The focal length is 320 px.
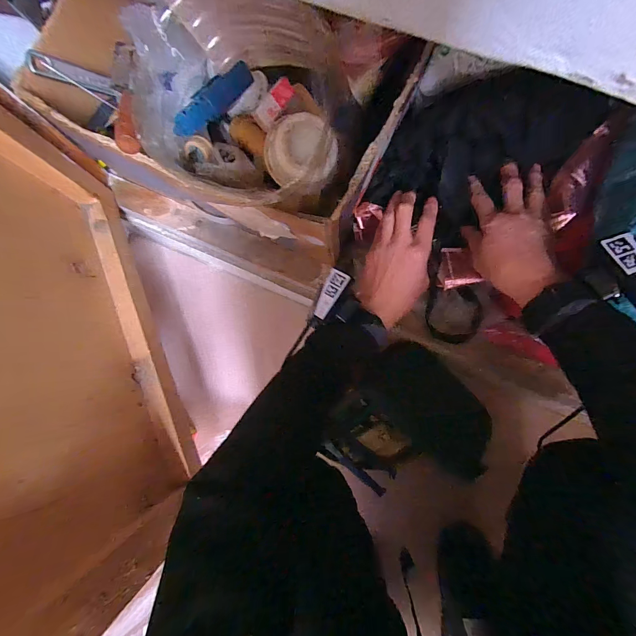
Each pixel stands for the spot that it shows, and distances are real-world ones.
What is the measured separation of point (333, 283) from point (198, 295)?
46.4 cm

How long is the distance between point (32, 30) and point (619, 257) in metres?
0.729

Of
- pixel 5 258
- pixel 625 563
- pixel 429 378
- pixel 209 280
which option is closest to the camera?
pixel 625 563

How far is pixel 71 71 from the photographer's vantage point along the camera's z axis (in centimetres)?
43.6

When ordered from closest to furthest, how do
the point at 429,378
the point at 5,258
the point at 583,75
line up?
1. the point at 583,75
2. the point at 5,258
3. the point at 429,378

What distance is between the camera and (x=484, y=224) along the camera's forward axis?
380 millimetres

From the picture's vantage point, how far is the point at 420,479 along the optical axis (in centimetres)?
63.7

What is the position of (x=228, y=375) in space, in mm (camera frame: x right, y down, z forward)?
(-210, 136, 751)

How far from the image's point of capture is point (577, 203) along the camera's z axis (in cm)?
37.9

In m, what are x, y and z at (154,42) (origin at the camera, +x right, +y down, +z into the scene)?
(-0.201, -0.339, 0.393)

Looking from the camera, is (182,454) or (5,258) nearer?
(5,258)

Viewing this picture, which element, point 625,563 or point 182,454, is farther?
point 182,454

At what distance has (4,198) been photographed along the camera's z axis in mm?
381

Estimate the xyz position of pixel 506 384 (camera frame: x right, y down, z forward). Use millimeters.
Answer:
(328, 115, 556)

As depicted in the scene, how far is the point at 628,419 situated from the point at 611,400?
2.1cm

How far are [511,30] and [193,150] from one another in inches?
16.81

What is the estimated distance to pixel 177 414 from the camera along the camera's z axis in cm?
51.3

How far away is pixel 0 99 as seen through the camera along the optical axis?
0.389 metres

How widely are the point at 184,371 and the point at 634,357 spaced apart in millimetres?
730

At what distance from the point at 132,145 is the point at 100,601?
457mm

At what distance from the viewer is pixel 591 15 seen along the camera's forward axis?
11.5 cm

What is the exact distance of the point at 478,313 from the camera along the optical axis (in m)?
0.481

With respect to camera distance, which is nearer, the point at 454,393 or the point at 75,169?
the point at 75,169
